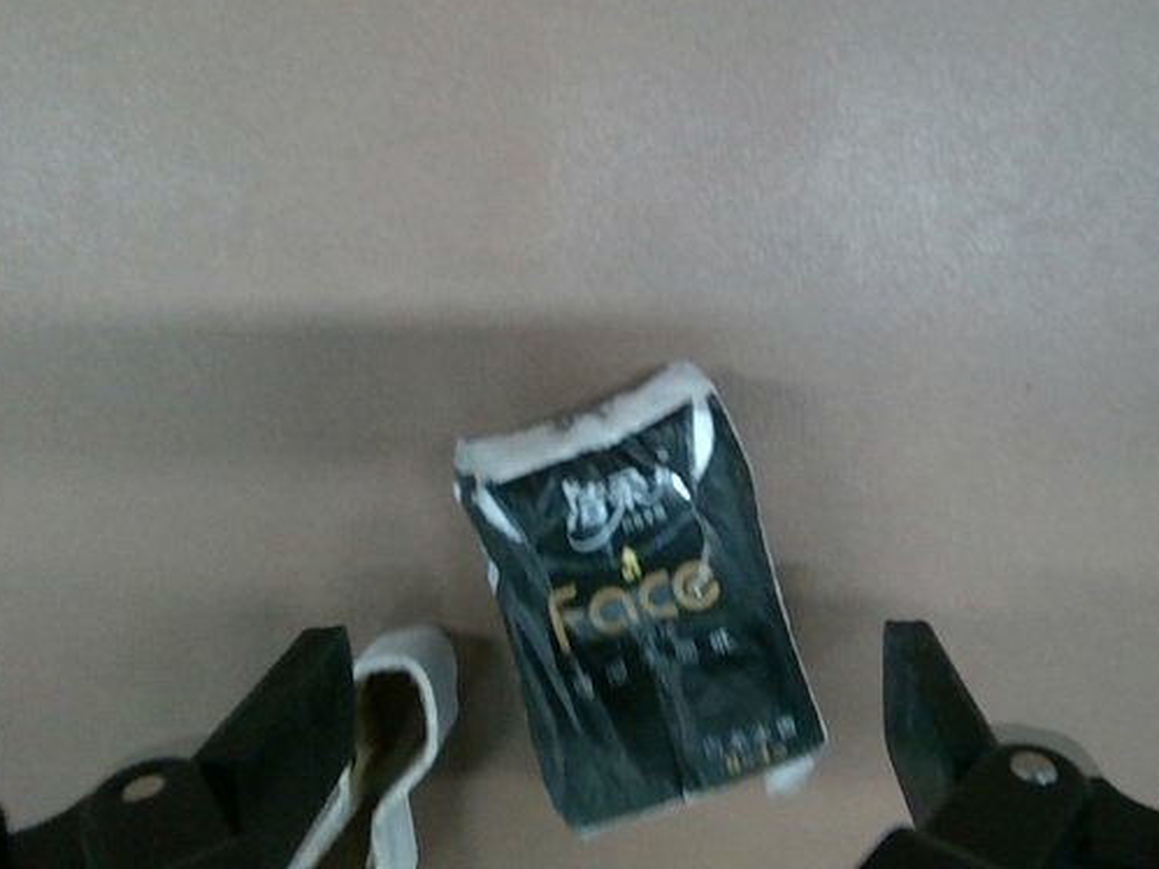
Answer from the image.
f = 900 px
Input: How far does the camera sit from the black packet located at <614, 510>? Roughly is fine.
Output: Maybe 0.15 m.
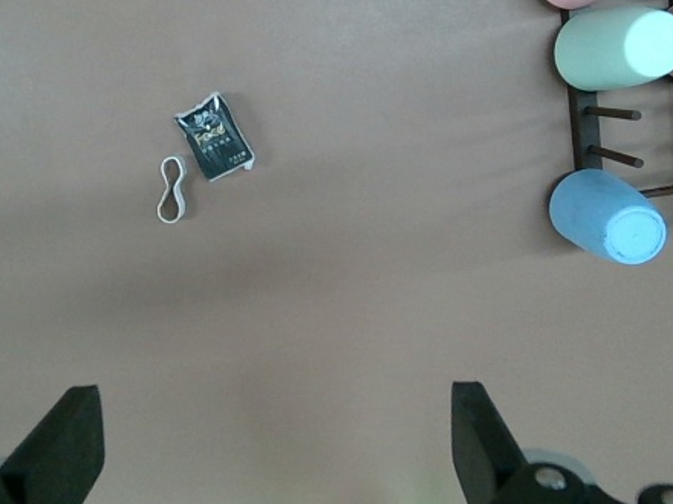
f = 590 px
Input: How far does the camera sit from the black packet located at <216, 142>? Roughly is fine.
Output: Maybe 0.59 m.
